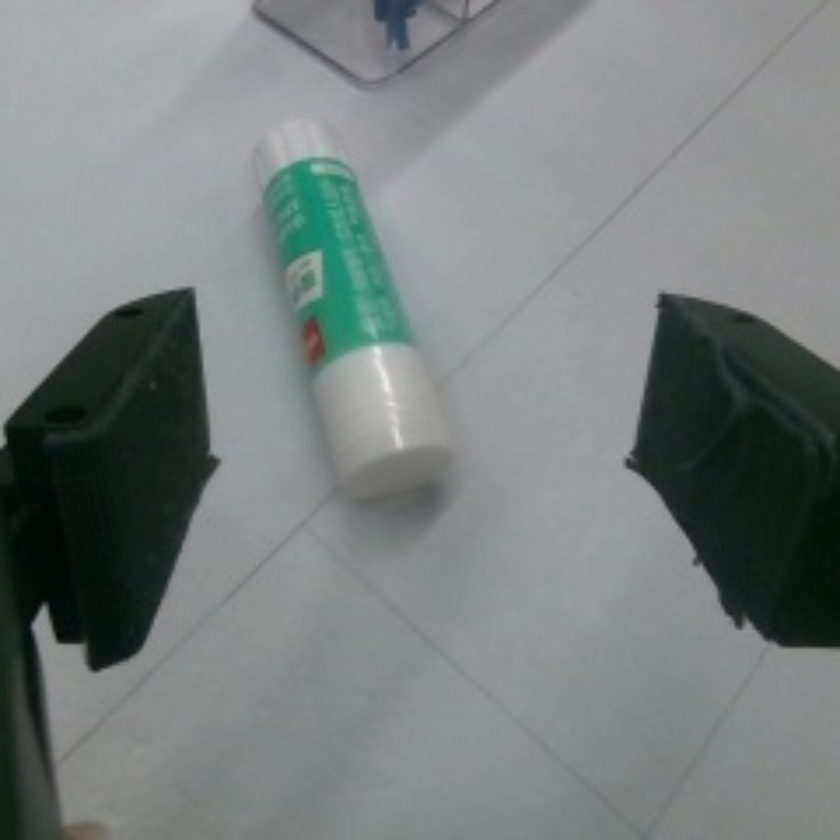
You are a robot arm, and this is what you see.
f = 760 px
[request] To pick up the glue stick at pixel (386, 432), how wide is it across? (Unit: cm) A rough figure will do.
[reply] About 2 centimetres.
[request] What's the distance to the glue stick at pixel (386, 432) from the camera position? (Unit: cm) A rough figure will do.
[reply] About 15 centimetres.
